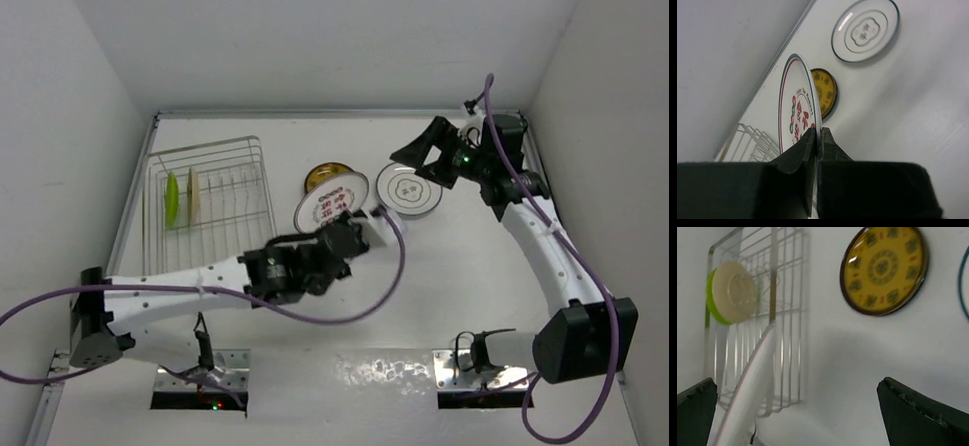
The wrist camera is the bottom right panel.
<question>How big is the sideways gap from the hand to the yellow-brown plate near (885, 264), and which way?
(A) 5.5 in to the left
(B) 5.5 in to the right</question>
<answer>(B)</answer>
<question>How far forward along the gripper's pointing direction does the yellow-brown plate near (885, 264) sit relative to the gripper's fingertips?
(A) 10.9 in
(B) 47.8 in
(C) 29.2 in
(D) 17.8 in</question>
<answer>(A)</answer>
